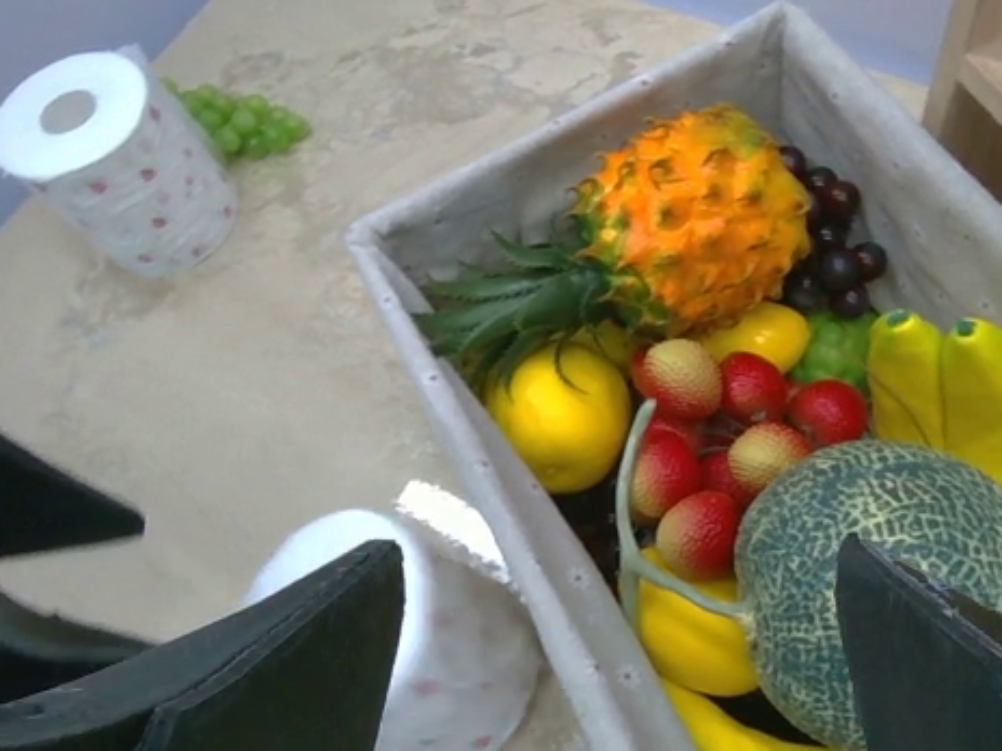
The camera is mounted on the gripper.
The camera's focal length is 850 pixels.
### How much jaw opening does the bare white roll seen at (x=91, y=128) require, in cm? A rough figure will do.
around 11 centimeters

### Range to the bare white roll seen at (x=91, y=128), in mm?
around 543 millimeters

